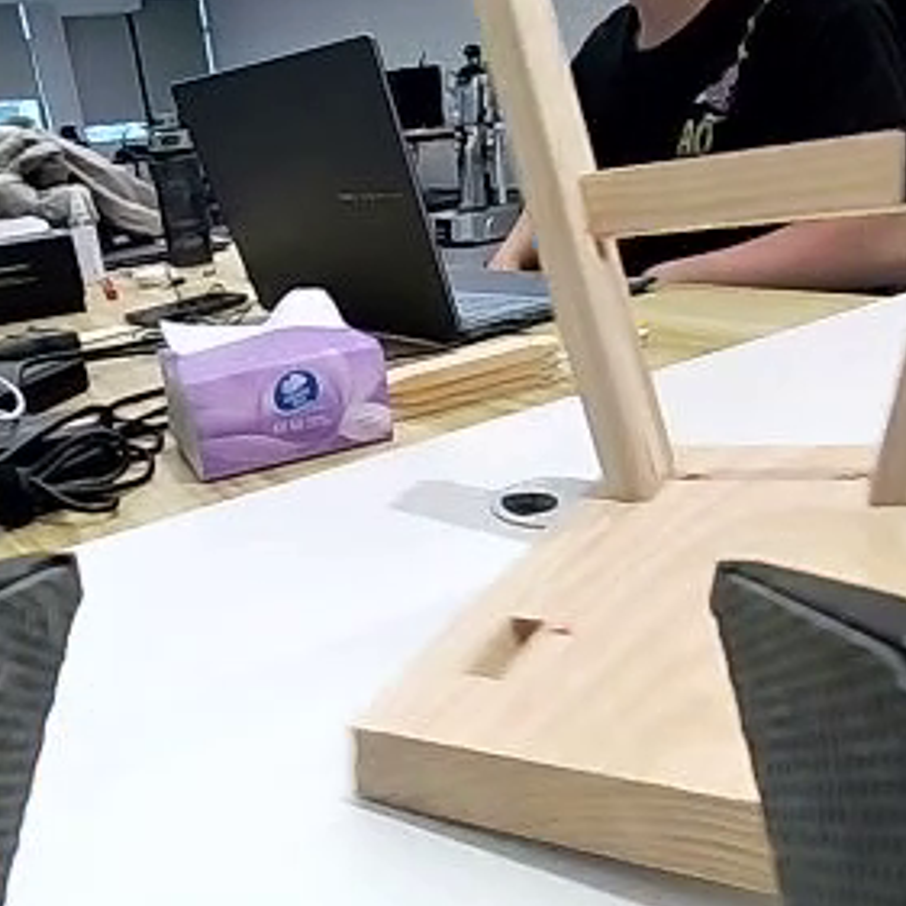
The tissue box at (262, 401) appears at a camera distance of 0.564 meters.
